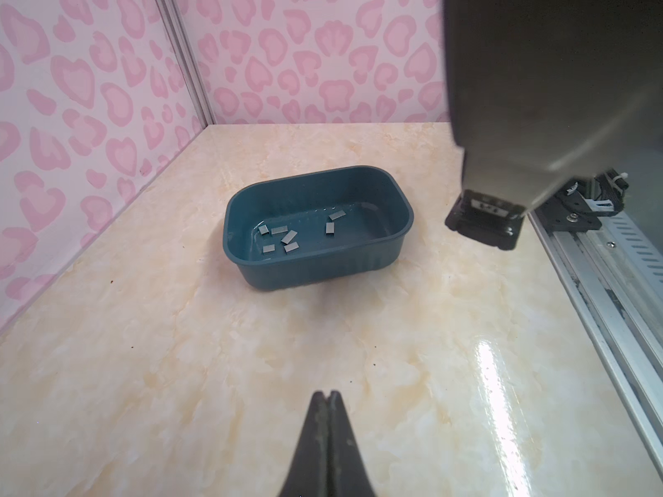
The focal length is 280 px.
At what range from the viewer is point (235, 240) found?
0.375 m

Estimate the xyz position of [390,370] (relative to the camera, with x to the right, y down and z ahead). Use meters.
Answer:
(0.061, 0.119, 0.292)

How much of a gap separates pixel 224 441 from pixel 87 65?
617 mm

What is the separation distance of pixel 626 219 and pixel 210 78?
0.909m

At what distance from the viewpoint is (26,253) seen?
0.403m

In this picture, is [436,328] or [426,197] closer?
[436,328]

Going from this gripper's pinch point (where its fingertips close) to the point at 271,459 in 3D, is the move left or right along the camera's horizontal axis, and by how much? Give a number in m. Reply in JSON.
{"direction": "left", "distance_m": 0.051}

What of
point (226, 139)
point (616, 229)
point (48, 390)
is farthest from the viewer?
point (226, 139)

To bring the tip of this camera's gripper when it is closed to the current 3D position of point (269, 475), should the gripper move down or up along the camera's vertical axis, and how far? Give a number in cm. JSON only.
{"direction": "down", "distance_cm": 13.3}

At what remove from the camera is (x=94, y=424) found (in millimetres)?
274

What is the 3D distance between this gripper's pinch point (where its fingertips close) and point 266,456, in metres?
0.205

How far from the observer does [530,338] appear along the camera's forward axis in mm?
309

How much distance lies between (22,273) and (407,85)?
0.820 m

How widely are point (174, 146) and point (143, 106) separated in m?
0.110

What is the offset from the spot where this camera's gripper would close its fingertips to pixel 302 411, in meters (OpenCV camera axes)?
(-0.026, 0.098, 0.176)

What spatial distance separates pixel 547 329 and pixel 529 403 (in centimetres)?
8.9

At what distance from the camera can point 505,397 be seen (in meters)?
0.271

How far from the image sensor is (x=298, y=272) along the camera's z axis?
1.127 ft

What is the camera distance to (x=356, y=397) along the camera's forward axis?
0.276m

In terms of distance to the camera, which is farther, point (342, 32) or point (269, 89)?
point (269, 89)

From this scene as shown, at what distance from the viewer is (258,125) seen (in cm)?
73.8

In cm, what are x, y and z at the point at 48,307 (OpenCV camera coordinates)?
(-39.6, 7.6, 37.7)

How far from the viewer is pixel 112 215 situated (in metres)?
0.535

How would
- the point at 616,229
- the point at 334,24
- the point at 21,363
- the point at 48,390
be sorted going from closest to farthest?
the point at 48,390 → the point at 21,363 → the point at 616,229 → the point at 334,24

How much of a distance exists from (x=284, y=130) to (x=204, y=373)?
0.578 meters

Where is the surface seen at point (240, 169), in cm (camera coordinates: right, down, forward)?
(-19.8, -16.0, 59.4)

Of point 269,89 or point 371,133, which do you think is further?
point 269,89
